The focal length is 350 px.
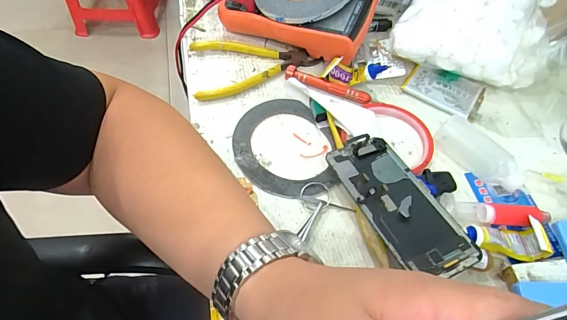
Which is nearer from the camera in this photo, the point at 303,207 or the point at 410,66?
the point at 303,207

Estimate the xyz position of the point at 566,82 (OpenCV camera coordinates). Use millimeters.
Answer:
(342, -93, 427)

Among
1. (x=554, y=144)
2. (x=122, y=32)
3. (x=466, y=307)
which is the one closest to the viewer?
(x=466, y=307)

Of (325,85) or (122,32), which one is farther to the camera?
(122,32)

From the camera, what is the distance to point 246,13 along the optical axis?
41.8 centimetres

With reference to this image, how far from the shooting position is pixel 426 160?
1.118 ft

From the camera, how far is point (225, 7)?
0.429 meters

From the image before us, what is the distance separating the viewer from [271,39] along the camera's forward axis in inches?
17.16

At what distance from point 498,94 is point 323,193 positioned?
25.0 cm

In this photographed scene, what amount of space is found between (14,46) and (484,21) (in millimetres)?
434

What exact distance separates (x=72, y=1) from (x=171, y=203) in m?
1.747

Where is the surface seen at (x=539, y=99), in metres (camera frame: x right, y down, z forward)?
(0.294, -0.069, 0.406)

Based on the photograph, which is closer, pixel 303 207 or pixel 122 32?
pixel 303 207

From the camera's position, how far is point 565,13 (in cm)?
41.4

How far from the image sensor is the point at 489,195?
332 millimetres

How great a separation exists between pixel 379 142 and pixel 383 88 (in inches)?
3.78

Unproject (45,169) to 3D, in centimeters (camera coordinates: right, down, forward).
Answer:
(-18.7, 0.7, 27.8)

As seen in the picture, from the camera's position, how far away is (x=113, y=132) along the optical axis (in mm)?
284

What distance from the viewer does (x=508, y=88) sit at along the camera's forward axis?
0.409 metres

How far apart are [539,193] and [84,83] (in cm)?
42.5

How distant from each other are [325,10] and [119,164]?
0.850ft

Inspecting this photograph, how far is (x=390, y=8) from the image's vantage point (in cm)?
46.9

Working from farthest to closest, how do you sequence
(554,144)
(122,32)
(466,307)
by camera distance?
(122,32) > (554,144) > (466,307)
